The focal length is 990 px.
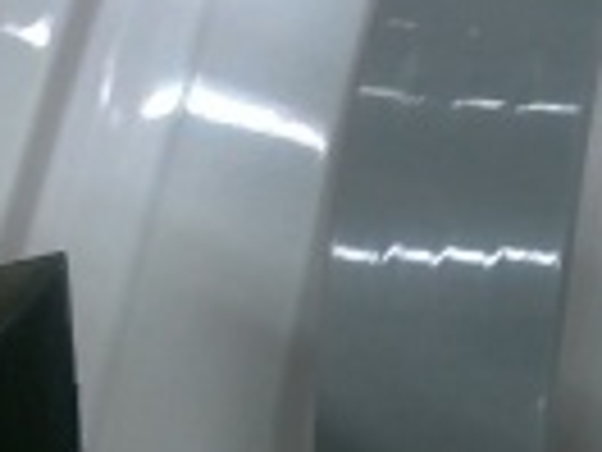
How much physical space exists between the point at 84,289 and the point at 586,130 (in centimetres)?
8.1

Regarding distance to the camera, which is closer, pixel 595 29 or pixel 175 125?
pixel 595 29

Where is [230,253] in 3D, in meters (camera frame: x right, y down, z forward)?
(-0.010, 0.004, 0.148)

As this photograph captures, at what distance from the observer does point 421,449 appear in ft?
0.320

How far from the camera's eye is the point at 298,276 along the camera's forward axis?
146mm

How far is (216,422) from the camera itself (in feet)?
0.461

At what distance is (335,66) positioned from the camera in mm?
156

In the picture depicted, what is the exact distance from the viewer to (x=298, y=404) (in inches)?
5.52

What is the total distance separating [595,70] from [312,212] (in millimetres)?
58

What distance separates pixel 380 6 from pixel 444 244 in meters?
0.027

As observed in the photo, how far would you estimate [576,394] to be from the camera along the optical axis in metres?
0.137

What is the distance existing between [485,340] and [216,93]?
76 millimetres

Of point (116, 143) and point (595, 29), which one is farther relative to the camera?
point (116, 143)

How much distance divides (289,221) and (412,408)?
5.7 cm

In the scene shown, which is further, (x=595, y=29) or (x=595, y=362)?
(x=595, y=362)

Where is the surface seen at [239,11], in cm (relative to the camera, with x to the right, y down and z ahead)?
(-1.0, -3.4, 16.1)

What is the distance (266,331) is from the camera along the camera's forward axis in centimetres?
14.4

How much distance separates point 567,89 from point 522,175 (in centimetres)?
1.0

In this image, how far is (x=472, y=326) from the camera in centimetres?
9.5

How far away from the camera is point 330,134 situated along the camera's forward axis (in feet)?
0.501

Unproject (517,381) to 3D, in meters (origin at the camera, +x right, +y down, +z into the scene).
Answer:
(0.021, 0.015, 0.095)
